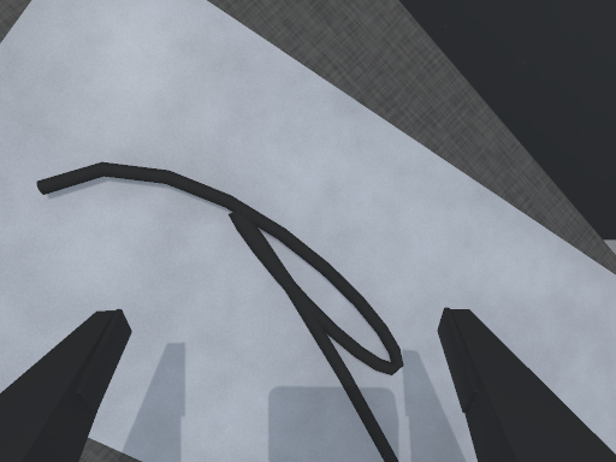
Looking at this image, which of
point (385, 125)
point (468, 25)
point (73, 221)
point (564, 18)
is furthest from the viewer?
point (468, 25)

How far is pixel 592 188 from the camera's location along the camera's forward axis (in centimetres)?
66.6

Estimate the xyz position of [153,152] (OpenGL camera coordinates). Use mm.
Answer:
(-73, 37, -185)

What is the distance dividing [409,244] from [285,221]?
0.223 feet

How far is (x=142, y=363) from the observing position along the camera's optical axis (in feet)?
0.596

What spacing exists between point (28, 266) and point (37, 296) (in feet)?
0.046

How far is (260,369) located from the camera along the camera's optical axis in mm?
192

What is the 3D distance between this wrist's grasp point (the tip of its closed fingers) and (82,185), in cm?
11.8

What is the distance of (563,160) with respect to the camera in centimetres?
66.7

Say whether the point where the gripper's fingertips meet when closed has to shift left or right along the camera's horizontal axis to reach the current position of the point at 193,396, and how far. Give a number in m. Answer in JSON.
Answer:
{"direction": "left", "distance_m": 0.046}

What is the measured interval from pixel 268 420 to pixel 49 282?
0.121m

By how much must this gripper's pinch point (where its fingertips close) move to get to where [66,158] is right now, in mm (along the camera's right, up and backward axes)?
(-101, 62, -49)

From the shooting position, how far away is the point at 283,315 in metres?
0.195

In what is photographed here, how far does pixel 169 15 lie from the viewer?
18.8cm

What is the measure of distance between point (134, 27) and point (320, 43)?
9.0 centimetres

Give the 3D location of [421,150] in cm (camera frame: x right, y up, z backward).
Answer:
(6.2, 4.3, -21.2)

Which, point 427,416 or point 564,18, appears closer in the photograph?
point 427,416

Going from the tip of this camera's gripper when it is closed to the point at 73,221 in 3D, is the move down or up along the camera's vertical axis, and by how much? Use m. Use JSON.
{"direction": "up", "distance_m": 0.033}

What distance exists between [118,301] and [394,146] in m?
0.157

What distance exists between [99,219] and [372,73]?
0.154 m

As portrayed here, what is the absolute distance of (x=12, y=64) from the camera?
17.4cm

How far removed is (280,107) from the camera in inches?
7.77

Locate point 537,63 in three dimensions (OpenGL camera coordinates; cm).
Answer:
(33.3, 24.4, -56.8)

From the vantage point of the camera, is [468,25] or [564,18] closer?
[564,18]

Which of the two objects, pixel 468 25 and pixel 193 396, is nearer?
pixel 193 396

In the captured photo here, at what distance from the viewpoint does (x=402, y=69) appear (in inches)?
8.31

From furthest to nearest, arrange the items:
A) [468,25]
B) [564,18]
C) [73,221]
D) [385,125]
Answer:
[468,25]
[564,18]
[385,125]
[73,221]
